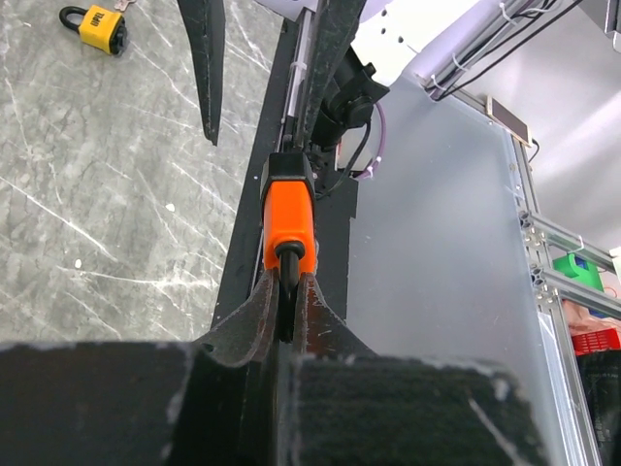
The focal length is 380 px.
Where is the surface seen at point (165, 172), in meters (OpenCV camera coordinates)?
(-0.163, -0.071, 0.428)

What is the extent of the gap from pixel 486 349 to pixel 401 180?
286mm

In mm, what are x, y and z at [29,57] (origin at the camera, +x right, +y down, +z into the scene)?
(-303, -192, 407)

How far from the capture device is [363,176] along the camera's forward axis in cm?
56.9

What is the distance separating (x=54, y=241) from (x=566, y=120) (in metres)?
1.089

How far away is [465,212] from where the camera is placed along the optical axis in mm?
665

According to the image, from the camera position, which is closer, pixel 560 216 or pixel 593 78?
pixel 593 78

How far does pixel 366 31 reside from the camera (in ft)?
1.356

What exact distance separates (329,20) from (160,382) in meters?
0.148

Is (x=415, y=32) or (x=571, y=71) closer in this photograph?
(x=415, y=32)

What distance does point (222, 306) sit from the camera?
40.1 cm

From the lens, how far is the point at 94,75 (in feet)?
1.429

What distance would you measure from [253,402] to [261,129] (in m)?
0.501

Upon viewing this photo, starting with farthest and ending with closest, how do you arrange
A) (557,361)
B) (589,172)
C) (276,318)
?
(589,172) > (557,361) > (276,318)

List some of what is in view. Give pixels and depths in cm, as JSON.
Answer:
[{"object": "orange padlock", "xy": [289, 209], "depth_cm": 14.1}]

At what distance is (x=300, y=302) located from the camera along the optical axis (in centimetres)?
10.8

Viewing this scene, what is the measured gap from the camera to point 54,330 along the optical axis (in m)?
0.321

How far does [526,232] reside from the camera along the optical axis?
727 mm
